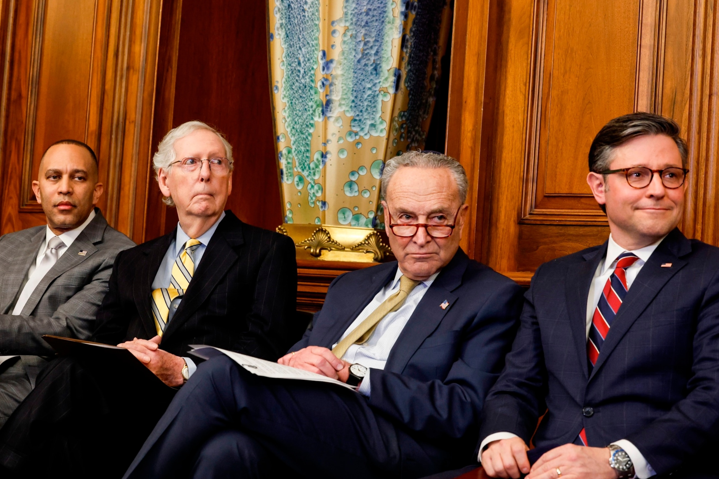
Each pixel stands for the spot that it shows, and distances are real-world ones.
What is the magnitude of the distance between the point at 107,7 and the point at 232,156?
90 centimetres

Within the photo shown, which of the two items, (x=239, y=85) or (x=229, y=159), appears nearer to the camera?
(x=229, y=159)

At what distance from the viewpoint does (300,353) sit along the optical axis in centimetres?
208

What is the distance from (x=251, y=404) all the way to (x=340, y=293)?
2.10 feet

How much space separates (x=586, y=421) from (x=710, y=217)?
103cm

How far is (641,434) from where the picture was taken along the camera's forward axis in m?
1.60

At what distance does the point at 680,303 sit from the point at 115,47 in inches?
102

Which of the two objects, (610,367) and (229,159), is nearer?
(610,367)

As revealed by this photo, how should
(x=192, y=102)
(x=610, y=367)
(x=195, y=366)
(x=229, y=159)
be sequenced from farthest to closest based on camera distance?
1. (x=192, y=102)
2. (x=229, y=159)
3. (x=195, y=366)
4. (x=610, y=367)

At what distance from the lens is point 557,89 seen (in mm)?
2798

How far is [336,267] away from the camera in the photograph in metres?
2.99

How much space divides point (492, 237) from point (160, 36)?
163cm

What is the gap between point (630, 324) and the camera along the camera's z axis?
1800 millimetres

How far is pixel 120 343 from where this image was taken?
104 inches

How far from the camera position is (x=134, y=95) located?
3.45m

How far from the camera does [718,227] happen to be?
252 cm

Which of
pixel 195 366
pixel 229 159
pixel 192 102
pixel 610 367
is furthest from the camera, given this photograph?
pixel 192 102

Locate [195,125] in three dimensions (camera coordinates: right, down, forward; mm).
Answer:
(-546, -379, 2794)

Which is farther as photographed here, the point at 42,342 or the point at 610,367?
the point at 42,342

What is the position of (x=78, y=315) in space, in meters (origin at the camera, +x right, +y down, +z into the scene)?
(-0.93, 0.25, 2.77)

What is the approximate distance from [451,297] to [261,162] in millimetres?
1995

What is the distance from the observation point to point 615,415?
5.78 feet

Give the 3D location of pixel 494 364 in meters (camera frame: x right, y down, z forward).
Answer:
(0.32, 0.30, 2.04)
